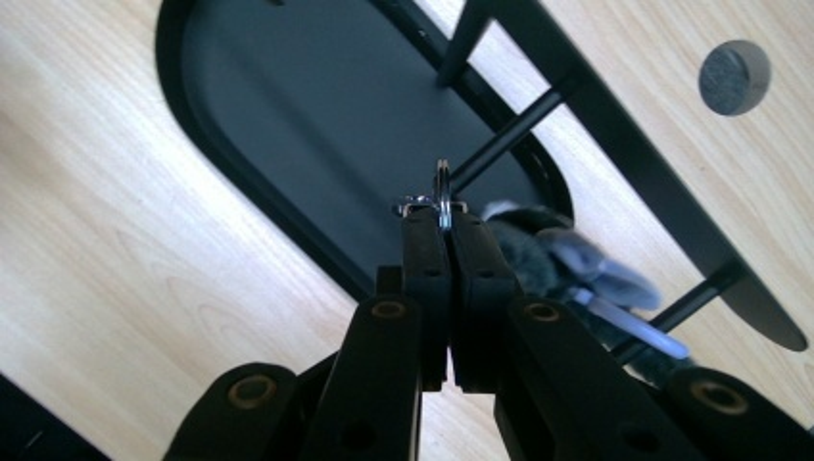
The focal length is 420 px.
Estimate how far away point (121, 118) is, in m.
0.28
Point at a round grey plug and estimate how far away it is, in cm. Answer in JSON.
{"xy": [734, 77], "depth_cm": 28.4}
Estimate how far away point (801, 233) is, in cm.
30.2
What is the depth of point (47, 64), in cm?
27.0
